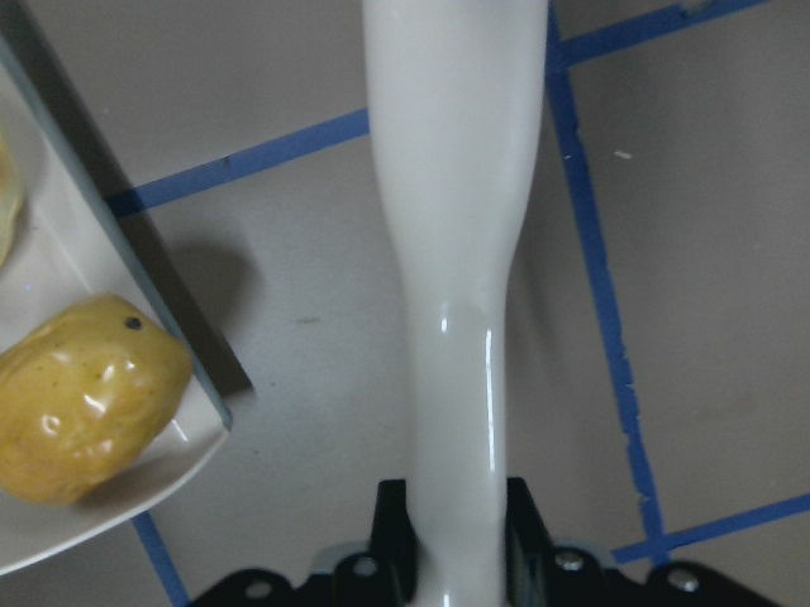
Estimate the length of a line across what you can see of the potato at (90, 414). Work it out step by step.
Actual size ≈ 5.8 cm
Edge pixels: (32, 333), (127, 466)
Size in the image = √((127 - 32)² + (466 - 333)²) = 163 px
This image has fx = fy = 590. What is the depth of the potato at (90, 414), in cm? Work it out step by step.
Distance from the camera = focal length × actual size / size in the image = 590 × 5.8 / 163 = 21.0 cm
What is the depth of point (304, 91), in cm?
23.7
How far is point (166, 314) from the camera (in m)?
0.25
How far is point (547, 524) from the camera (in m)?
0.29
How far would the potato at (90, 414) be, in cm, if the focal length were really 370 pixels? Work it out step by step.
Distance from the camera = focal length × actual size / size in the image = 370 × 5.8 / 163 = 13.2 cm
